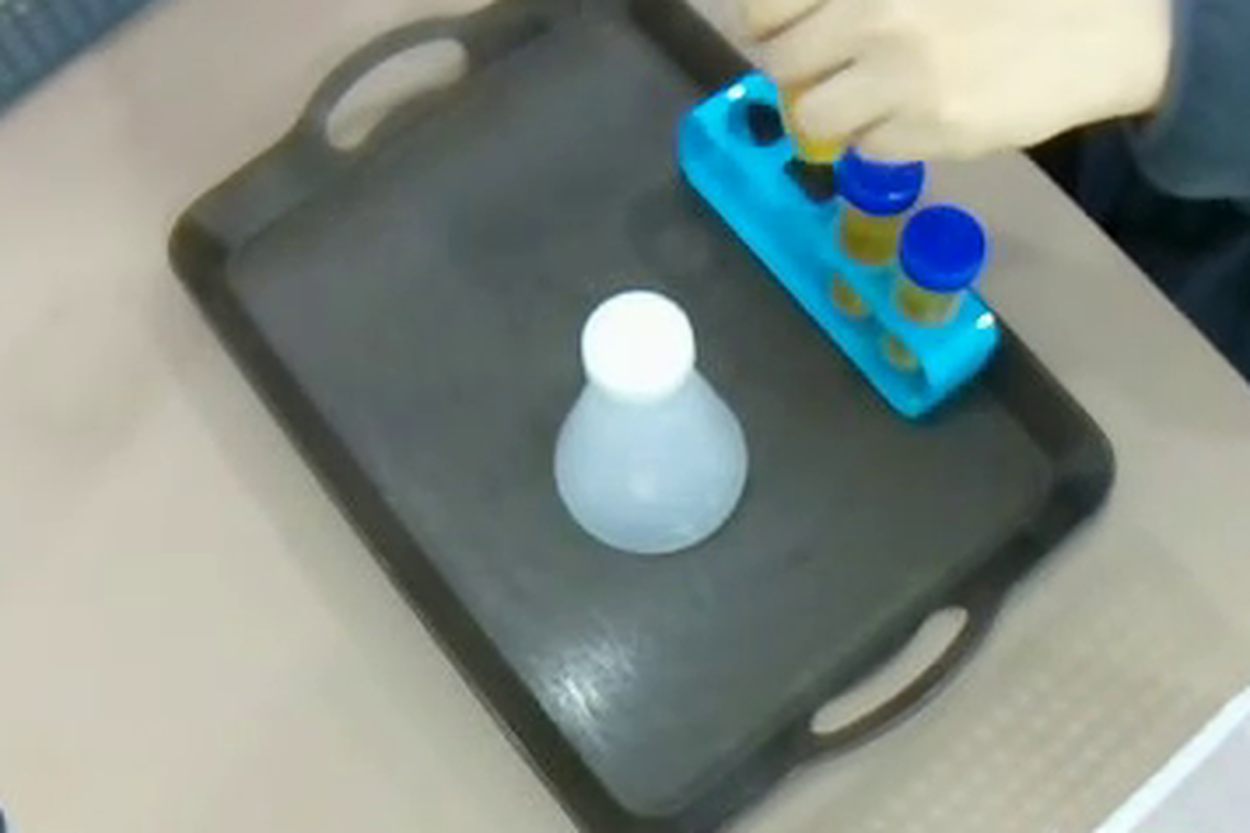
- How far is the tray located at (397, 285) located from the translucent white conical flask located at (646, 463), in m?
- 0.183 m
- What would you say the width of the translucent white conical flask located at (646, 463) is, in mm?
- Something like 71 mm.
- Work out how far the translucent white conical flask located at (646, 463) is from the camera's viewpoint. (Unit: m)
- It's roughly 0.498 m from the lens.
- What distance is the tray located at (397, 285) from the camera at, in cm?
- Roughly 59.4 cm.
